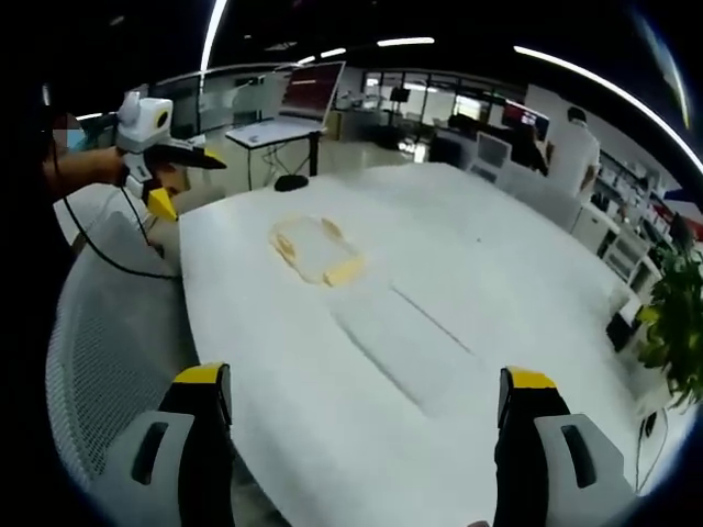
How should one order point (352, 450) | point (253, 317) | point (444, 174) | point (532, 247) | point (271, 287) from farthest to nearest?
1. point (444, 174)
2. point (532, 247)
3. point (271, 287)
4. point (253, 317)
5. point (352, 450)

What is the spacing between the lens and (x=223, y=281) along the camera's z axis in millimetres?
324

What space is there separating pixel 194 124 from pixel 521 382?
19.067 feet

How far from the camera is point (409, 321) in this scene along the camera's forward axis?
31.0 centimetres

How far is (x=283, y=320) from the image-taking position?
0.947 feet

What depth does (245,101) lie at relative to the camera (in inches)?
149.66

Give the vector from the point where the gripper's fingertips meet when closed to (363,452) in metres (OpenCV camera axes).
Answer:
(-0.009, 0.127, 0.047)

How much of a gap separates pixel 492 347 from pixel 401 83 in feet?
18.594

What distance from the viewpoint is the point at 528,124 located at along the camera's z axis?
81.28 inches

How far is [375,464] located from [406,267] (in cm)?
30.8

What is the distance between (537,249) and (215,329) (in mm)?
757

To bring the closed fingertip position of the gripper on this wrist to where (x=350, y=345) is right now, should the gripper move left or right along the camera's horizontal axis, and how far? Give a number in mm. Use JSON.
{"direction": "left", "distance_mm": 23}

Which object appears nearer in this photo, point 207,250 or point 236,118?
point 207,250

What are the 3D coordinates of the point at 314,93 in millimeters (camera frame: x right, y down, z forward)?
(-156, -585, 616)

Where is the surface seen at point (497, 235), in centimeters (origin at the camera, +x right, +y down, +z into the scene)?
(36.1, -8.4, 54.0)

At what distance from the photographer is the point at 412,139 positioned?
179.35 inches

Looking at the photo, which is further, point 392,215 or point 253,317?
point 392,215

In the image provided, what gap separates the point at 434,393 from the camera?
0.758 feet

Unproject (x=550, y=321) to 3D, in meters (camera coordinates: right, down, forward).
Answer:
(0.361, 0.103, 0.325)

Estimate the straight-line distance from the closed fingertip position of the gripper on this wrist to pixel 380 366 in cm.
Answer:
14.1

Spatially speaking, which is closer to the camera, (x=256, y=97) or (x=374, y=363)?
(x=374, y=363)

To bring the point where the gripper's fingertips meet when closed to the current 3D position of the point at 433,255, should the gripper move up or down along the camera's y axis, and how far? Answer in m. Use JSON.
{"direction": "up", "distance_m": 0.078}

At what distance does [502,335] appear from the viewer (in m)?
0.299

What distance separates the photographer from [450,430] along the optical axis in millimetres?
194

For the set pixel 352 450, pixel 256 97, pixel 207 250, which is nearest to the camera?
pixel 352 450

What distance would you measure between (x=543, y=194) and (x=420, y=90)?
4757 mm

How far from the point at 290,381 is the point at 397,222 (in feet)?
1.304
